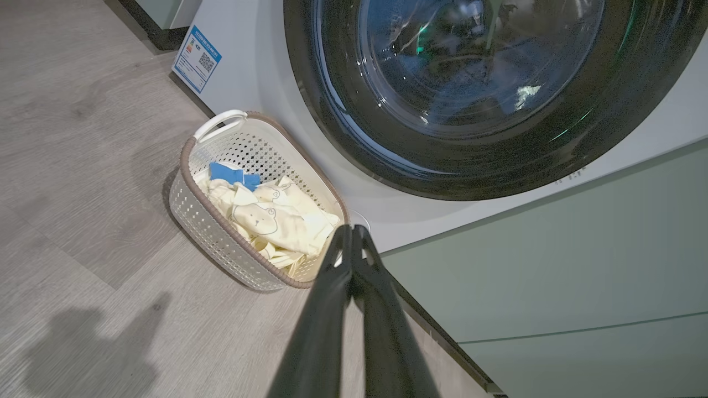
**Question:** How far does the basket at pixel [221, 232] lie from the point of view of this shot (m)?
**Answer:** 0.384 m.

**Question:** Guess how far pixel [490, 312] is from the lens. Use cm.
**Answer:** 68.0 cm.

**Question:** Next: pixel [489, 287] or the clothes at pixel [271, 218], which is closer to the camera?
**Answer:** The clothes at pixel [271, 218].

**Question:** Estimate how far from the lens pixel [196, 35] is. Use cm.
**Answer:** 47.4 cm.

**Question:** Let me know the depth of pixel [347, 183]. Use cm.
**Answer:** 56.3 cm.

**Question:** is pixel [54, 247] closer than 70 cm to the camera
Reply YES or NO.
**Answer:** YES.

